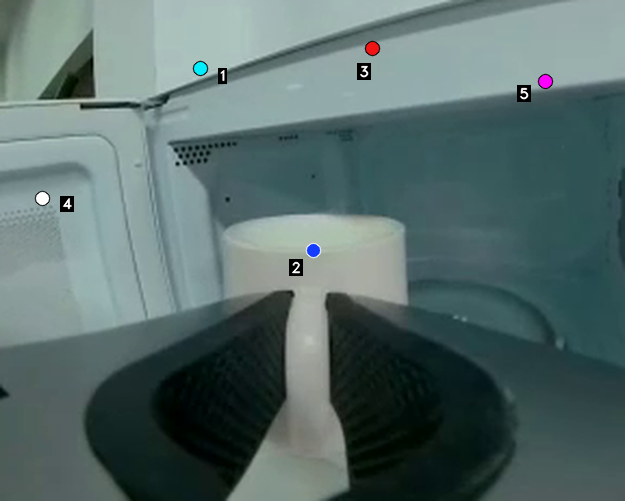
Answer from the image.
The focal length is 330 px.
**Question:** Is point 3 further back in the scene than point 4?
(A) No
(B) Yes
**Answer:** A

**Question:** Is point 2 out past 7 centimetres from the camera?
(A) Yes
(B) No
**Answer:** A

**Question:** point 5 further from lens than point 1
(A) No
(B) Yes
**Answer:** A

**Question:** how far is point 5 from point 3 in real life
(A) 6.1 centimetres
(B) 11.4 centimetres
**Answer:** A

